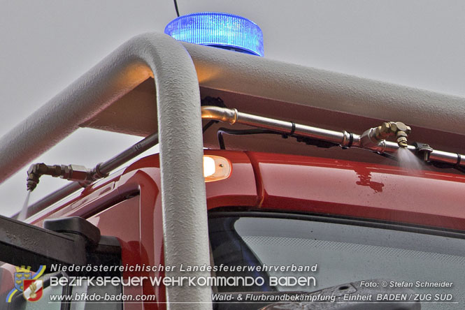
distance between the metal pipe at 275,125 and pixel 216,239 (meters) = 0.22
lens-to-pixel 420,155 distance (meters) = 1.79
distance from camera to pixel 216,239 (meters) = 1.58
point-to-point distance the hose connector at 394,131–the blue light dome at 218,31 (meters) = 0.38
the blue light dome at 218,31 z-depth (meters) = 1.85
